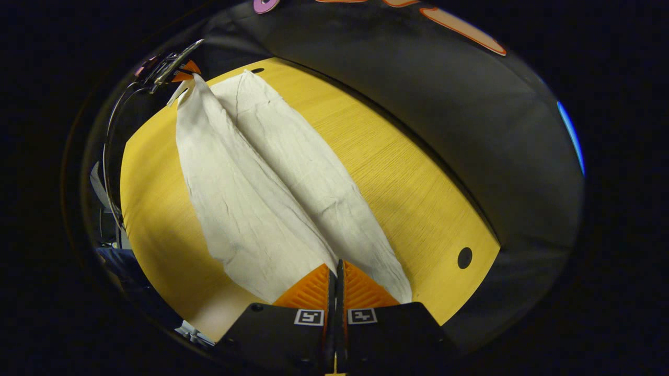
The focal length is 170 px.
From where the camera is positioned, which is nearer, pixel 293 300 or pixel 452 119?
pixel 293 300

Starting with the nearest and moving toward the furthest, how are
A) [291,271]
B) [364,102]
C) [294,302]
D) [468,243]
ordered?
[294,302]
[291,271]
[468,243]
[364,102]

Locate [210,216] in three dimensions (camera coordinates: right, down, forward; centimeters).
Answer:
(-16.7, 3.7, 17.5)

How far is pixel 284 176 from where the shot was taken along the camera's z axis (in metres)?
0.216

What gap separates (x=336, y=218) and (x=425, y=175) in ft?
0.592

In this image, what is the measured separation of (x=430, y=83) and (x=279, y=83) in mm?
335

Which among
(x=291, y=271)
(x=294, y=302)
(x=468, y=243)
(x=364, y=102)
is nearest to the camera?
(x=294, y=302)

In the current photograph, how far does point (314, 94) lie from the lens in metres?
0.301

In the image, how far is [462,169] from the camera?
0.234 metres

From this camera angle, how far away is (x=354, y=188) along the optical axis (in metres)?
0.227

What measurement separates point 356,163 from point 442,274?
0.843ft

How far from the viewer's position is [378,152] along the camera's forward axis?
0.263m

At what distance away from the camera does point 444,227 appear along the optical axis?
234mm

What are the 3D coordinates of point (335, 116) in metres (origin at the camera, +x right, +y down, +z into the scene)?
(-0.001, -0.159, 0.280)

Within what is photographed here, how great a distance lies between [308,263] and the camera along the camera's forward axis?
17.2cm

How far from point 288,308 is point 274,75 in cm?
52.0

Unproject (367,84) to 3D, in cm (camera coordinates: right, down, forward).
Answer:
(5.9, -22.8, 24.7)

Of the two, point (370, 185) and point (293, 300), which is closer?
point (293, 300)

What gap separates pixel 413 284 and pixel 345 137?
0.942 ft

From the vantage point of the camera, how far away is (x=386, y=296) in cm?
7.9

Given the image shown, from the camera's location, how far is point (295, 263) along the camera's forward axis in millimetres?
171

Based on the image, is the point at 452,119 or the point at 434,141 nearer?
the point at 452,119

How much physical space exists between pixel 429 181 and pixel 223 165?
1.070 feet
